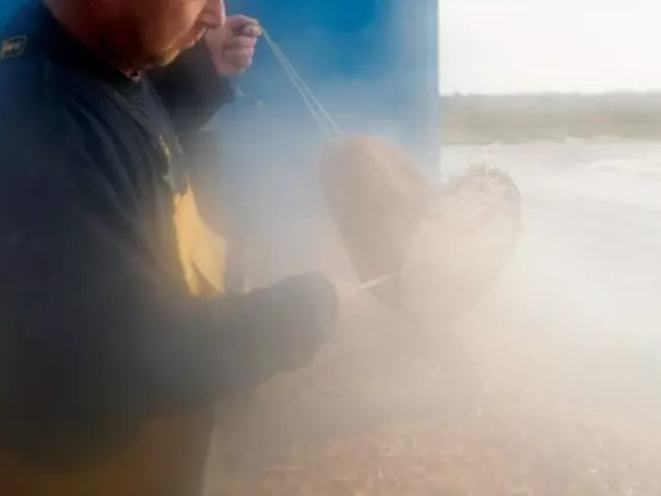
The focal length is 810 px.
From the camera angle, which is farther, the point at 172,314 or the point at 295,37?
the point at 295,37

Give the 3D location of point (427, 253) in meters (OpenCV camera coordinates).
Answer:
(0.30, 0.02, 2.46)

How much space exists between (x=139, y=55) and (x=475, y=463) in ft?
5.10

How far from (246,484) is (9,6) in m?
2.23

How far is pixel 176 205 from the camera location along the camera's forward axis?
1.40 m

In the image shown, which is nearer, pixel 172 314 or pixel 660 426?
pixel 172 314

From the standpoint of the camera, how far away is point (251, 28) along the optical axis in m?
2.23

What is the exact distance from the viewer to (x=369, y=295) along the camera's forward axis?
107 inches

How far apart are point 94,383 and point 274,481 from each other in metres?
1.17

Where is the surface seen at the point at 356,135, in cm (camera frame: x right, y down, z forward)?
(9, -40, 285)

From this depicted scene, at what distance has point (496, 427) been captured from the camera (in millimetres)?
2487

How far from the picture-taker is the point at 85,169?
114 cm

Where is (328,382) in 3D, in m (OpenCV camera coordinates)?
(0.00, 0.45, 2.73)

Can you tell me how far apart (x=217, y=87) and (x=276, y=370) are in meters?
1.14

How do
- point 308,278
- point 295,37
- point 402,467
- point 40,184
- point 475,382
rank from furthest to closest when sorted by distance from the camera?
point 295,37 → point 475,382 → point 402,467 → point 308,278 → point 40,184

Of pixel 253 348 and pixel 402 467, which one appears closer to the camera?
pixel 253 348

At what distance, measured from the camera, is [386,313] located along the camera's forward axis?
291cm

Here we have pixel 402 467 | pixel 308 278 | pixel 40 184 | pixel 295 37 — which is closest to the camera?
pixel 40 184

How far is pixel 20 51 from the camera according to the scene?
1189mm

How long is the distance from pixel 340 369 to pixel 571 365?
84cm

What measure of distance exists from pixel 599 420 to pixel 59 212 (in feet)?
6.36

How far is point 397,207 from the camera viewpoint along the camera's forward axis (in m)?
2.55

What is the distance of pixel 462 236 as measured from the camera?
8.37 feet
